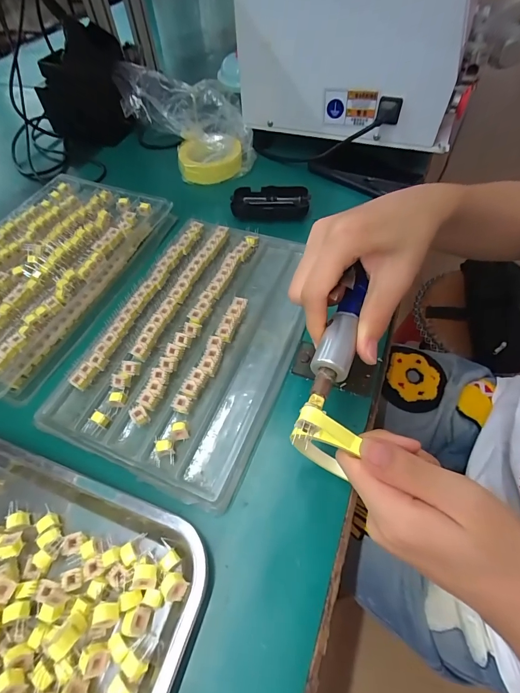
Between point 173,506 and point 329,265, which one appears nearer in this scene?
point 329,265

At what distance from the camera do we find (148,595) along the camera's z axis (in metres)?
0.249

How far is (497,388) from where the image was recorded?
0.463 meters

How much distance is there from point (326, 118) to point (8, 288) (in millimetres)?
497

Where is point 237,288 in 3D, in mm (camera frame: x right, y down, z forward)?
(-28, -72, 414)

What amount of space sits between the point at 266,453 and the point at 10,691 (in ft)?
0.764

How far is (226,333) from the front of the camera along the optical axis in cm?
35.8

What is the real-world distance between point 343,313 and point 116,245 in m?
0.325

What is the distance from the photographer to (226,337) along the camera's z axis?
1.172ft

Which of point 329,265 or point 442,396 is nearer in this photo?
point 329,265

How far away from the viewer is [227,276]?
15.91 inches

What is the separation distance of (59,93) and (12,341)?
0.534 meters

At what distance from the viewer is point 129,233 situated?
43.4 centimetres

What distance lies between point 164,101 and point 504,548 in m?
0.705

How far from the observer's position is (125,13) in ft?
2.202

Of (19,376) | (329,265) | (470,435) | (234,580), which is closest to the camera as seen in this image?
(329,265)

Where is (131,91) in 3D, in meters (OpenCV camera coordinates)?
(-0.227, -0.449, 0.580)

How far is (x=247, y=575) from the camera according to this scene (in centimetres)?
26.6

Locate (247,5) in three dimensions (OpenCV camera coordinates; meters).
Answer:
(-0.017, -0.442, 0.431)

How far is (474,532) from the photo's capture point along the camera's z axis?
182 mm

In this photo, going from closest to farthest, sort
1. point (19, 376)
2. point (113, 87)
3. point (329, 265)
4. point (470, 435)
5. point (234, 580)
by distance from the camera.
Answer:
point (329, 265) < point (234, 580) < point (19, 376) < point (470, 435) < point (113, 87)

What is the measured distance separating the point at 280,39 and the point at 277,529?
2.048 feet

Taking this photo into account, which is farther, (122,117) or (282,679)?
(122,117)
